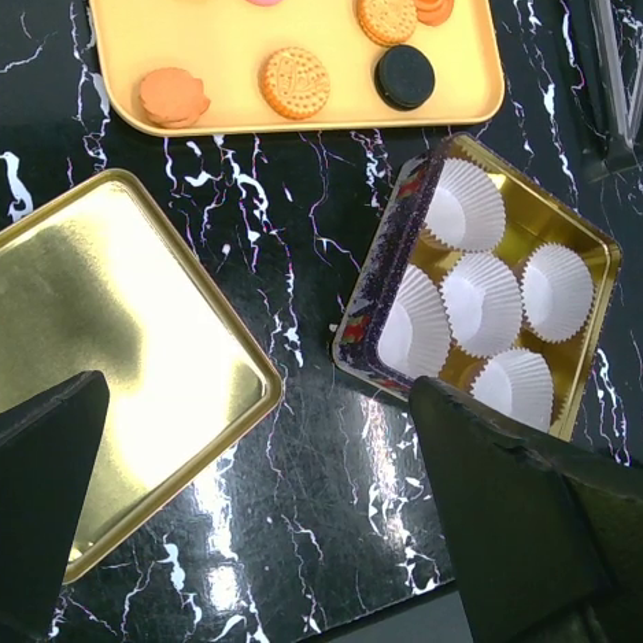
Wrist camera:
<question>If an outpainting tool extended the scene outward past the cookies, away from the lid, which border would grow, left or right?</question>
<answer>right</answer>
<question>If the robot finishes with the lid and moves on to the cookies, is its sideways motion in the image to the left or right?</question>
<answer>right</answer>
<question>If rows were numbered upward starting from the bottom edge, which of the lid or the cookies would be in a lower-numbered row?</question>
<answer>the lid</answer>
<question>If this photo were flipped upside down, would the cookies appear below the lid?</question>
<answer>yes</answer>
